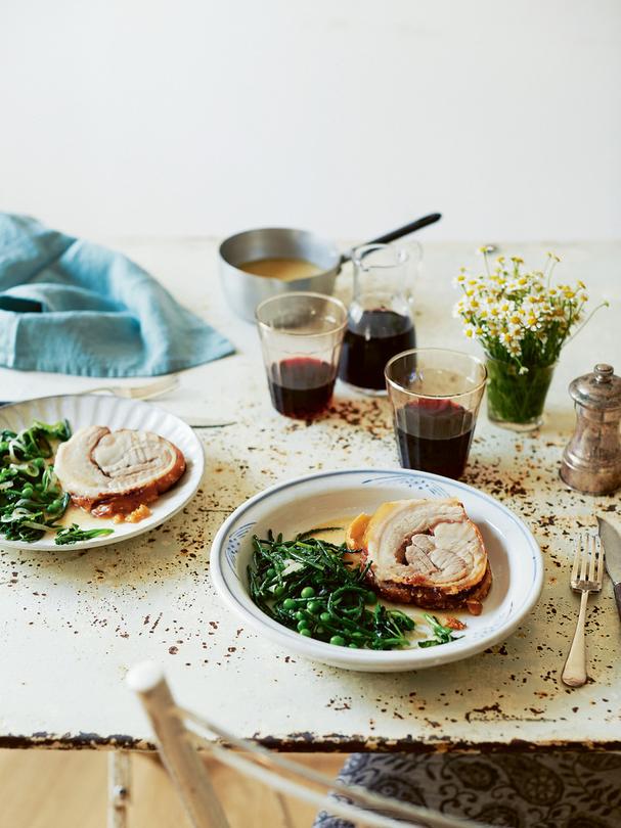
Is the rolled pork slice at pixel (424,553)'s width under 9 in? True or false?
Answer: True.
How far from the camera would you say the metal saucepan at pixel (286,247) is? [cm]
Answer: 158.8 cm.
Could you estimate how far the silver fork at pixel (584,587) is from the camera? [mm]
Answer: 1105 mm.
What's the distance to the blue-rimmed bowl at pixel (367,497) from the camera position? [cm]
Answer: 120.2 cm.
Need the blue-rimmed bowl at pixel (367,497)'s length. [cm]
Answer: 26.9 cm.
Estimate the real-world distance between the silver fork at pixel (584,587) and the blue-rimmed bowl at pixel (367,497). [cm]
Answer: 20.6 cm.
